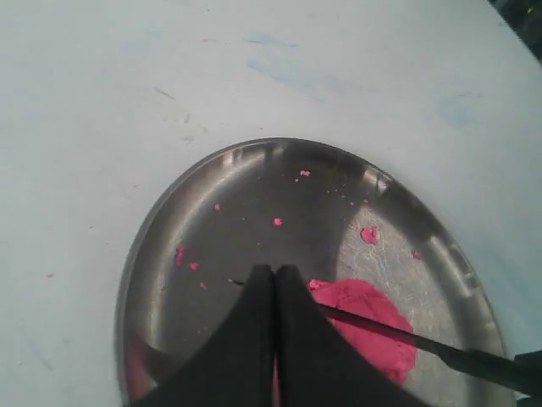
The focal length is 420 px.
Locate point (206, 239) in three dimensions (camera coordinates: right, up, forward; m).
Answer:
(-0.038, -0.032, 0.245)

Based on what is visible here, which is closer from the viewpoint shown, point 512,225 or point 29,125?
point 29,125

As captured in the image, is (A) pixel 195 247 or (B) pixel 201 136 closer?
(A) pixel 195 247

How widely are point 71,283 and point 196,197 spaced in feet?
0.266

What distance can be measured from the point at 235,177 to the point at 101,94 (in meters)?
0.100

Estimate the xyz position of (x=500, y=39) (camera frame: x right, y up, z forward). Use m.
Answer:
(0.362, 0.228, 0.663)

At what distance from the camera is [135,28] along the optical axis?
1.038ft

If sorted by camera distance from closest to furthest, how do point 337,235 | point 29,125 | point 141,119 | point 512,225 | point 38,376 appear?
point 38,376, point 29,125, point 141,119, point 337,235, point 512,225

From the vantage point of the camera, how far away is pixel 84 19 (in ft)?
0.976

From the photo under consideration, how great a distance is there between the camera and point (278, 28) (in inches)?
15.84

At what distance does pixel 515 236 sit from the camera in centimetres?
39.7

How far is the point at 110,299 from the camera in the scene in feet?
0.691

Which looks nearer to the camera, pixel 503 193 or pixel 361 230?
pixel 361 230

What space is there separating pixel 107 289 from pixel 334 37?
0.341 metres

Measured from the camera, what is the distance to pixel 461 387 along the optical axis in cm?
27.6

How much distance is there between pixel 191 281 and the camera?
229 mm

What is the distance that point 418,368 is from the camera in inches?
10.69

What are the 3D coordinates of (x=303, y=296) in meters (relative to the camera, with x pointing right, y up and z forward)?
(0.008, -0.026, 0.096)

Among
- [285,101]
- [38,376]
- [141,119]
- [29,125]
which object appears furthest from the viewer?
[285,101]

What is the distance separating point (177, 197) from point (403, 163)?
0.726 feet

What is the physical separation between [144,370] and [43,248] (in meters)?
0.079

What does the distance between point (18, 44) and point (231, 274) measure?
0.195 meters

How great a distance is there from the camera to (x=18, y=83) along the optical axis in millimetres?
247
